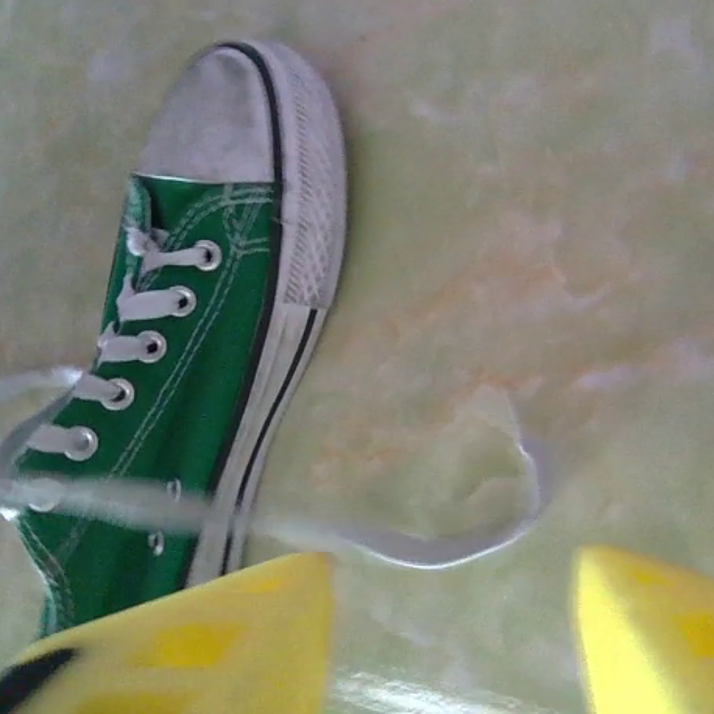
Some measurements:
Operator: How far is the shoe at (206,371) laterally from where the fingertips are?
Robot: Seen from the wrist camera, the shoe at (206,371) is offset from the fingertips by 7.7 centimetres to the left.
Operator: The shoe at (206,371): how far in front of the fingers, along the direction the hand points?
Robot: Ignoring sideways offset, the shoe at (206,371) is ahead of the fingertips along the approach axis by 10.1 centimetres.
